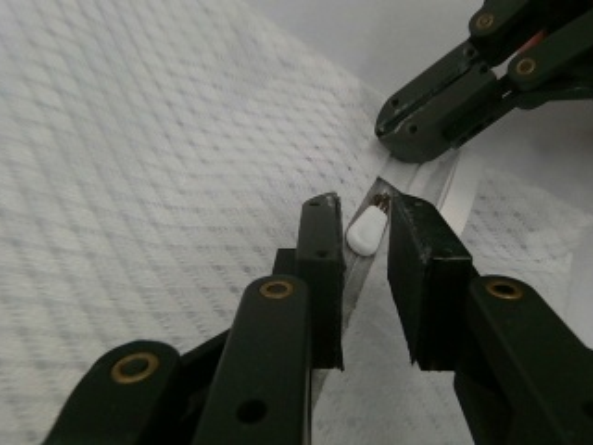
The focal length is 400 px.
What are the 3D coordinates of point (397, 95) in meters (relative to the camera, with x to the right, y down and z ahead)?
(0.034, -0.042, 0.132)

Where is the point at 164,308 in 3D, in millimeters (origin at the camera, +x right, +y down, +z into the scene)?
(-35, 23, 110)

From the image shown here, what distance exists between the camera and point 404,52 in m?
0.17

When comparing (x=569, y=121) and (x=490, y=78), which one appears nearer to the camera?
(x=490, y=78)

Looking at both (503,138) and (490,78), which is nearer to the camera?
(490,78)

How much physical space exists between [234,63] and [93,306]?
9.2 cm

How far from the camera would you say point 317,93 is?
0.15 m

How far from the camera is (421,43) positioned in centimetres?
17.6

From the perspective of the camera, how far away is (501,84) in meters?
0.12

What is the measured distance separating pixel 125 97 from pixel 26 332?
73mm

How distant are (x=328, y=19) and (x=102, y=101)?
9.6cm

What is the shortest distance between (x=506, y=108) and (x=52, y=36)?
144 millimetres

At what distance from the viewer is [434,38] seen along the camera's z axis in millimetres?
180

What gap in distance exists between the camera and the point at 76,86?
0.417ft

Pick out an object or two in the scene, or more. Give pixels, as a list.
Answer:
- zipper track (353, 273)

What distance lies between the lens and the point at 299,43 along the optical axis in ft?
0.51

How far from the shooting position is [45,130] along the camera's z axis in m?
0.12
